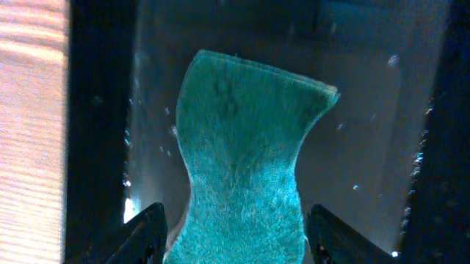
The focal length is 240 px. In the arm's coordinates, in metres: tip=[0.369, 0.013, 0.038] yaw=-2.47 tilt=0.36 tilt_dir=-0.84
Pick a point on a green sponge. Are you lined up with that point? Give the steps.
Green sponge: pixel (242, 147)
Going straight down, the gripper lands at: (235, 200)
Gap right in the picture ~ 0.003 m
Gap up in the picture ~ 0.026 m
Picture right, in the arm's axes = (cos(yaw), sin(yaw)) = (cos(-2.47), sin(-2.47)) = (-0.783, -0.622)
Picture up, in the arm's axes = (-sin(yaw), cos(yaw)) = (0.622, -0.783)
Move = gap right * picture right + gap up * picture up = 0.003 * (-0.783, -0.622) + 0.026 * (0.622, -0.783) = (0.014, -0.022) m
Goal = tip + move = (0.369, 0.013) + (0.014, -0.022) = (0.383, -0.009) m
Length of the move = sqrt(0.014**2 + (-0.022)**2) = 0.026 m
Lined up (within 0.02 m)? 0.026 >= 0.02, so no
